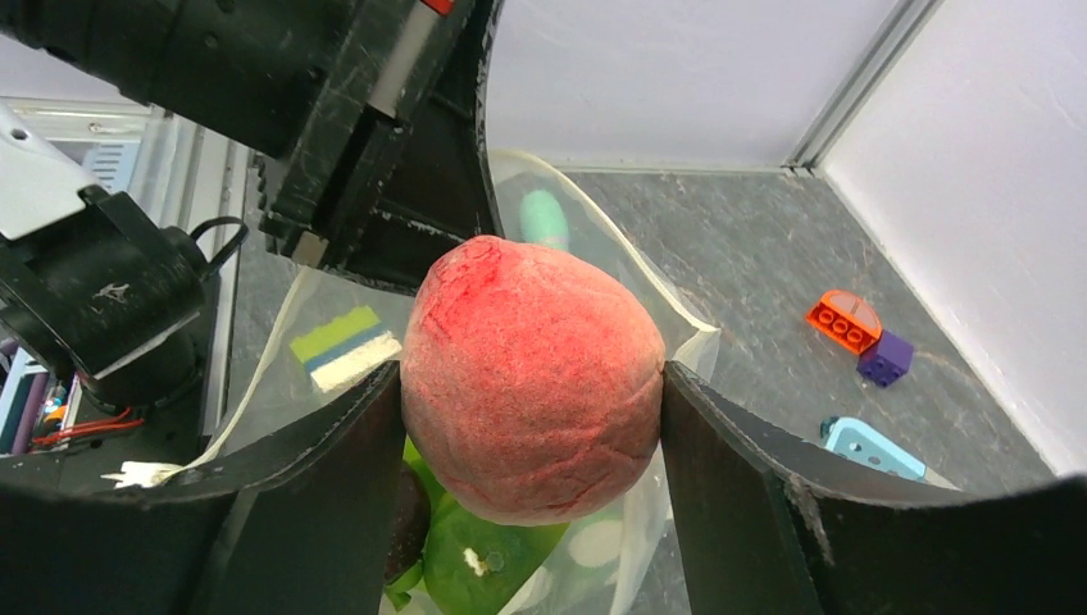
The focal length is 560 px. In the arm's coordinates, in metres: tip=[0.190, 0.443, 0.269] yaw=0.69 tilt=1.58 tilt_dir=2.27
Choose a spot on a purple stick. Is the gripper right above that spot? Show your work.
Purple stick: at (35, 397)
Spot straight below the gripper: (534, 371)
Error right in the picture ~ -0.275 m
Error up in the picture ~ 0.100 m (as if seen from straight overhead; perspective puts the point's pixel below the landing spot)
Picture right, in the arm's axes = (cos(yaw), sin(yaw)) = (cos(0.69), sin(0.69)) = (0.771, 0.637)
Picture up, in the arm's axes = (-sin(yaw), cos(yaw)) = (-0.637, 0.771)
Move = error right * picture right + error up * picture up = -0.275 * (0.771, 0.637) + 0.100 * (-0.637, 0.771) = (-0.276, -0.098) m
Goal = tip + move = (0.190, 0.443) + (-0.276, -0.098) = (-0.086, 0.345) m
Distance to move = sqrt((-0.276)**2 + (-0.098)**2) = 0.293 m
Lined up (within 0.02 m)? 0.293 >= 0.02, so no
